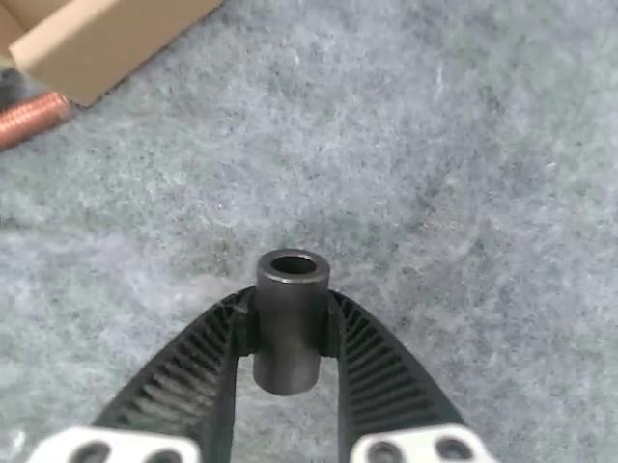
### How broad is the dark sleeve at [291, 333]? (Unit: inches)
roughly 0.7 in

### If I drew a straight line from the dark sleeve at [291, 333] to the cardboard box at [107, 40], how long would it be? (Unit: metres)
roughly 0.087 m

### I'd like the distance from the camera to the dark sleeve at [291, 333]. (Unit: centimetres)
roughly 11.4 cm

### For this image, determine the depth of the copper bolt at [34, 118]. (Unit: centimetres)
roughly 13.0 cm

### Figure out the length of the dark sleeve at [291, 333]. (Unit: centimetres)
roughly 4.1 cm

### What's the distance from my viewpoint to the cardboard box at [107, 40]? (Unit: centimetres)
roughly 10.8 cm

